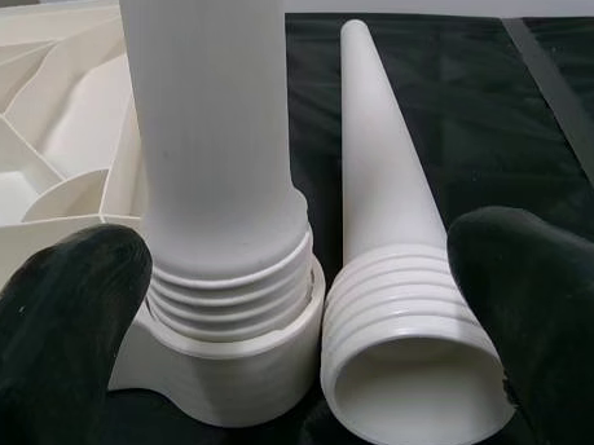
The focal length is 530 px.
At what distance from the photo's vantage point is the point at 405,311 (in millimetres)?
121

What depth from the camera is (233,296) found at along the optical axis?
122mm

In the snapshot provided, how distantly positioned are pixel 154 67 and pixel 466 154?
0.212m

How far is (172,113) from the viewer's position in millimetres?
104

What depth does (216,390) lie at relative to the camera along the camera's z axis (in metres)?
0.135

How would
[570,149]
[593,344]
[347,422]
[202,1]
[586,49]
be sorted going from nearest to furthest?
[593,344]
[202,1]
[347,422]
[570,149]
[586,49]

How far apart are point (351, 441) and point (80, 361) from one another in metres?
0.089

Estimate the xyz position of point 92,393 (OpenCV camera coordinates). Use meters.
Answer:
(-0.029, 0.024, 0.075)

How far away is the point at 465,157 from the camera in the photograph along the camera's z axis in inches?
10.83

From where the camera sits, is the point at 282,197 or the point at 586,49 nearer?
the point at 282,197

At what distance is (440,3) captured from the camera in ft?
1.739

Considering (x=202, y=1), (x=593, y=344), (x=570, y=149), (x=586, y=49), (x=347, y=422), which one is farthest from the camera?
(x=586, y=49)

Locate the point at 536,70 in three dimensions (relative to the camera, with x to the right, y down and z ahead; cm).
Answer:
(17.2, -11.0, 38.9)

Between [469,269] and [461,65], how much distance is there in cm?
34.5

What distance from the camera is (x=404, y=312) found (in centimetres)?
12.1

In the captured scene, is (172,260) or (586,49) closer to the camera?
(172,260)

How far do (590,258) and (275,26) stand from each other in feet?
0.223

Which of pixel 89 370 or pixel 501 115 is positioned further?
pixel 501 115

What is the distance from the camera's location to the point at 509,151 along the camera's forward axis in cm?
28.2

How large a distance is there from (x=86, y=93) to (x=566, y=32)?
40.7 cm

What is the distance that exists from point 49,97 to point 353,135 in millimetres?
208

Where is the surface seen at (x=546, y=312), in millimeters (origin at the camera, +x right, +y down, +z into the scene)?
(33, 12, 74)

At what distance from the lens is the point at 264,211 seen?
0.119 meters
